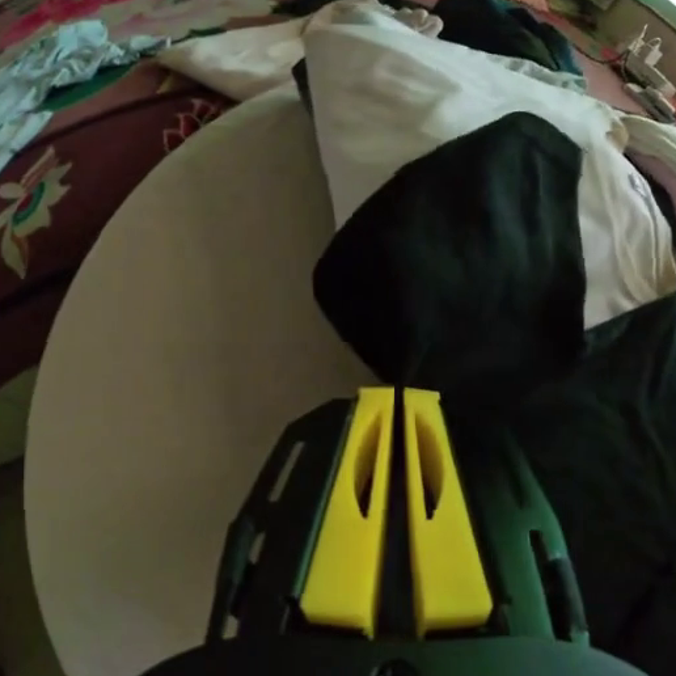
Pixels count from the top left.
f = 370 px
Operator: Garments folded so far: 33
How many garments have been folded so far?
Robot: 33 garments
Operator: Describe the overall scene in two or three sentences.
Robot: A gripper with two yellow fingers points toward a black piece of cloth, with a white cloth lying behind it. A pale surface with a rounded edge lies underneath, on top of a dark red fabric with flowers. More crumpled cloth is visible in the background.
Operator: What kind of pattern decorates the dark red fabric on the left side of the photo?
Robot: a floral pattern
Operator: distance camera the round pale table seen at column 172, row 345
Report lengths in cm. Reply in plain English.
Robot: Roughly 23.9 centimeters from the viewpoint.
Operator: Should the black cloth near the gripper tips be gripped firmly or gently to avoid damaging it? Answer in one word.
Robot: gently
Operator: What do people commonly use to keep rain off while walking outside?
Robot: an umbrella
